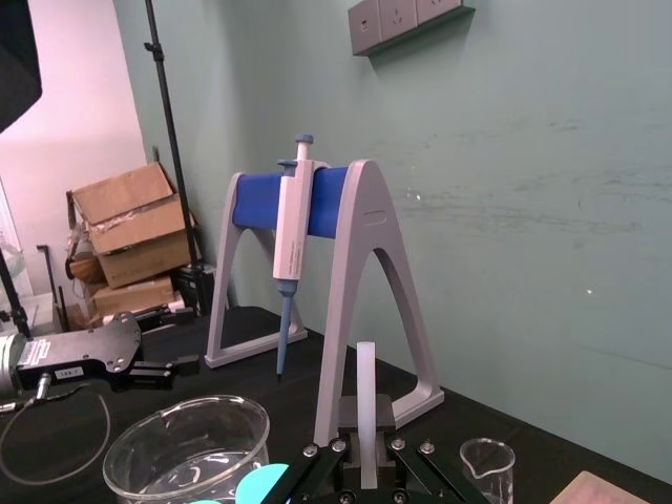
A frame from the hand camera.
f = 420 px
Estimate, in the real 3D scene, the distance from point (258, 345) to point (24, 87).
957 mm.
the depth at point (56, 120)?
2115 mm.
How far away does point (24, 87) sit from the point where this was shot?
1027 mm.
Depth to point (580, 396), please.
631 mm.
How far is it from point (323, 377) over to point (86, 118)?
2405 mm.
What's the z-distance of point (323, 377) from the camera?
379 mm.
How far away from the viewer does point (86, 118) sit?
2184 mm.
